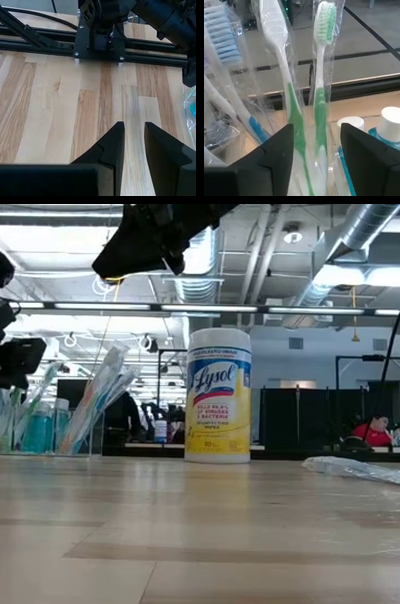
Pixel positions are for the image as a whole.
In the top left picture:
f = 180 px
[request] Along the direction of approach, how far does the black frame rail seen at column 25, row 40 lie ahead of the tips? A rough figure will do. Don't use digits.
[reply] thirteen inches
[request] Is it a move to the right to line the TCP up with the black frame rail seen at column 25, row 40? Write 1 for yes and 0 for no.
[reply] 0
